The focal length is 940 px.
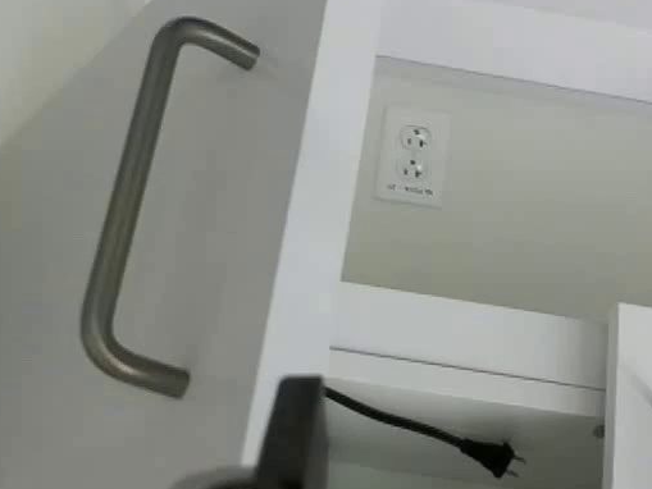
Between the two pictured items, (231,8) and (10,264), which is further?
(10,264)

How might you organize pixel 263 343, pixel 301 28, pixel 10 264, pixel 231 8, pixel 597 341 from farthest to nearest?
pixel 597 341
pixel 10 264
pixel 231 8
pixel 301 28
pixel 263 343

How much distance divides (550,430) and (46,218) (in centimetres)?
36.5

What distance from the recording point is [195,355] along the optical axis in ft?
0.880

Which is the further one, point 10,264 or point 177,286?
point 10,264

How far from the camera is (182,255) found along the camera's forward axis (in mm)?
300

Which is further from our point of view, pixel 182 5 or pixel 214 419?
pixel 182 5

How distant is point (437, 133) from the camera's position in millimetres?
1064

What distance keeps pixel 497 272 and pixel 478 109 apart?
202 millimetres

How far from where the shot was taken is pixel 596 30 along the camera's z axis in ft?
3.660

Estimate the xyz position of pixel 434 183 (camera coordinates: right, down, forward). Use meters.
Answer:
(0.121, -0.067, 1.037)

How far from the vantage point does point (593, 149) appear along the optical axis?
1072 millimetres

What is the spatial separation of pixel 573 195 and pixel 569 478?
1.299ft

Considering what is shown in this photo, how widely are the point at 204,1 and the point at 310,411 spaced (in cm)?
26.5

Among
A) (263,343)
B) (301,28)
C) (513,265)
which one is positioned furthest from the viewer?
(513,265)

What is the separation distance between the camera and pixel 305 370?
0.241 metres

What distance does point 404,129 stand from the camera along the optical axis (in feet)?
3.484

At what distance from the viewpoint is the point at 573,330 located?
617 mm

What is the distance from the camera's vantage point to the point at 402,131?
106.1cm

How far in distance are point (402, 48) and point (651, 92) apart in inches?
11.63

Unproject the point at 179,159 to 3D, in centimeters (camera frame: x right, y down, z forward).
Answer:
(-5.0, -2.9, 33.2)

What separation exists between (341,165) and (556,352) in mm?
385

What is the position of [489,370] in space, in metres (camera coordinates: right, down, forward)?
(0.107, 0.082, 0.602)
